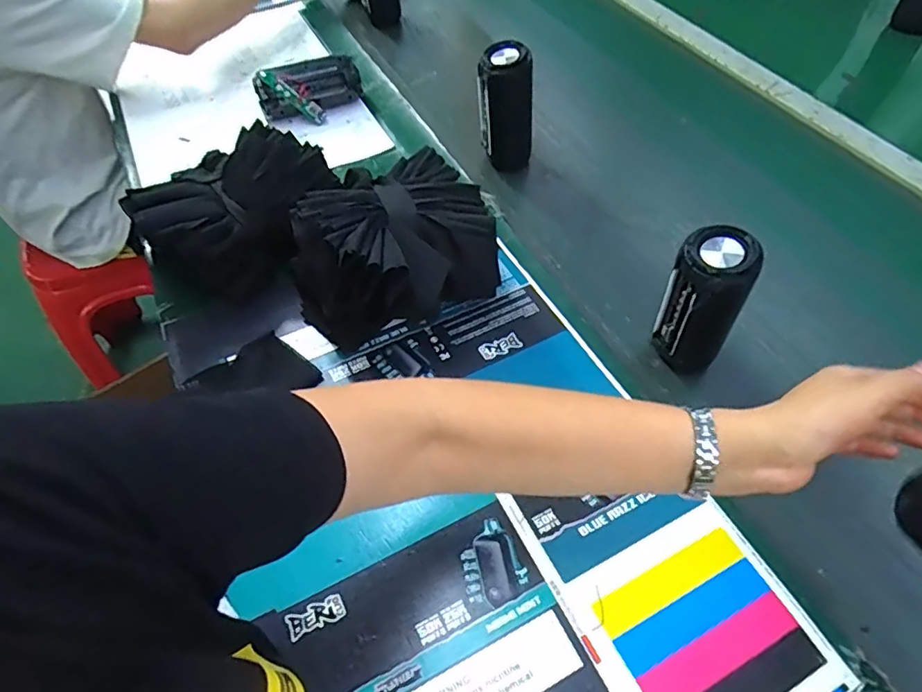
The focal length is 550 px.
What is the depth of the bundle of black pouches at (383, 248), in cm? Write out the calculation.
Endpoints: (293, 282), (488, 207)
Real span ≈ 21.2 cm
Apparent span = √((488 - 293)² + (282 - 207)²) = 209 px
Distance from the camera = focal length × real span / apparent span = 550 × 21.2 / 209 = 55.8 cm
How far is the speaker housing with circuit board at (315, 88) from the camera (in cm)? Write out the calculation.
Endpoints: (258, 101), (360, 78)
Real span ≈ 14.9 cm
Apparent span = √((360 - 258)² + (101 - 78)²) = 105 px
Distance from the camera = focal length × real span / apparent span = 550 × 14.9 / 105 = 78.0 cm
